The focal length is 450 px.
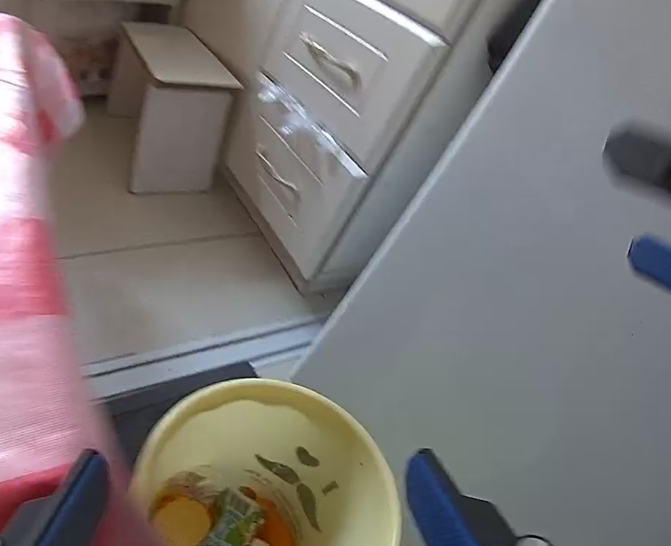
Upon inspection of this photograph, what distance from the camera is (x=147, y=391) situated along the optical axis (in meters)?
0.569

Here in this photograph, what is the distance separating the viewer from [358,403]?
48.2cm

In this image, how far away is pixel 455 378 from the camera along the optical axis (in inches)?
15.25

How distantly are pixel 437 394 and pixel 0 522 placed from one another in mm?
375

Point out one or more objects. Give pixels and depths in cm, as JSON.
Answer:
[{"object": "yellow bowl", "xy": [360, 446], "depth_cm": 37.7}, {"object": "green-printed wrapper", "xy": [225, 541], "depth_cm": 39.2}]

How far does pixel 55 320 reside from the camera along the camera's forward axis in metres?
0.134

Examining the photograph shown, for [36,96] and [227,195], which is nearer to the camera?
[36,96]

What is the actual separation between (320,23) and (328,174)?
0.817 ft

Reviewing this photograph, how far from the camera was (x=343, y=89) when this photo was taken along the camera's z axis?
2.052 ft

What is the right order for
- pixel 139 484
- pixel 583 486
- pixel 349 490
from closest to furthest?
pixel 139 484, pixel 583 486, pixel 349 490

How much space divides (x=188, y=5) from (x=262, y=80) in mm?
426

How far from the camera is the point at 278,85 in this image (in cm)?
73.3

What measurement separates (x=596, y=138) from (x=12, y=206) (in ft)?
1.153

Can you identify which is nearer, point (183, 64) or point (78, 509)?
point (78, 509)

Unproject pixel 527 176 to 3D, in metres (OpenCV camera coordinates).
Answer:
(0.147, -0.076, 0.316)

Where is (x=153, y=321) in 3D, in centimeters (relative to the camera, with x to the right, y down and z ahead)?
(-28.1, 7.2, 65.5)

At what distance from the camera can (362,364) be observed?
18.50 inches

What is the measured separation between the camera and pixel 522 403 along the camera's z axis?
33.8 cm
